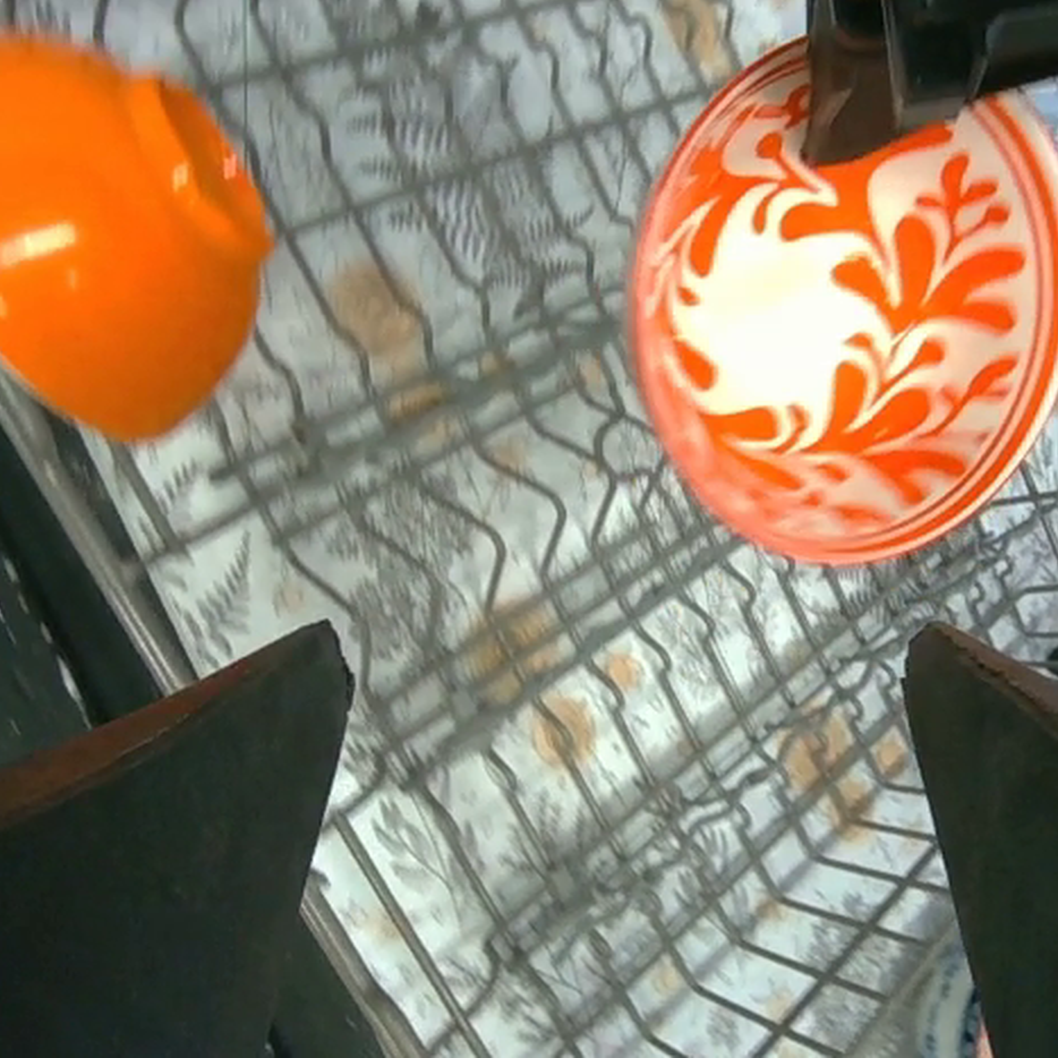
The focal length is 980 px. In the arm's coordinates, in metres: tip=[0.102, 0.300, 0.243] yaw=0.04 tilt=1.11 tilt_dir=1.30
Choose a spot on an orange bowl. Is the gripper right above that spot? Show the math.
Orange bowl: at (55, 168)
Where the gripper would land: (279, 663)
Gap right in the image ~ -0.081 m
Gap up in the image ~ 0.115 m
Image right, in the arm's axes = (cos(yaw), sin(yaw)) = (cos(0.04), sin(0.04)) = (0.999, 0.040)
Image up, in the arm's axes = (-sin(yaw), cos(yaw)) = (-0.040, 0.999)
Move = gap right * image right + gap up * image up = -0.081 * (0.999, 0.040) + 0.115 * (-0.040, 0.999) = (-0.086, 0.112) m
New position = tip + move = (0.102, 0.300) + (-0.086, 0.112) = (0.016, 0.412) m
Length of the move = sqrt((-0.086)**2 + 0.112**2) = 0.141 m
Lined up (within 0.02 m)? 0.141 >= 0.02, so no
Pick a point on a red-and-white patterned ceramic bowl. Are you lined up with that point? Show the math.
Red-and-white patterned ceramic bowl: at (855, 288)
Where the gripper would land: (279, 663)
Gap right in the image ~ 0.102 m
Gap up in the image ~ 0.096 m
Image right, in the arm's axes = (cos(yaw), sin(yaw)) = (cos(0.04), sin(0.04)) = (0.999, 0.040)
Image up, in the arm's axes = (-sin(yaw), cos(yaw)) = (-0.040, 0.999)
Move = gap right * image right + gap up * image up = 0.102 * (0.999, 0.040) + 0.096 * (-0.040, 0.999) = (0.098, 0.100) m
New position = tip + move = (0.102, 0.300) + (0.098, 0.100) = (0.200, 0.400) m
Length of the move = sqrt(0.098**2 + 0.100**2) = 0.140 m
Lined up (within 0.02 m)? 0.140 >= 0.02, so no
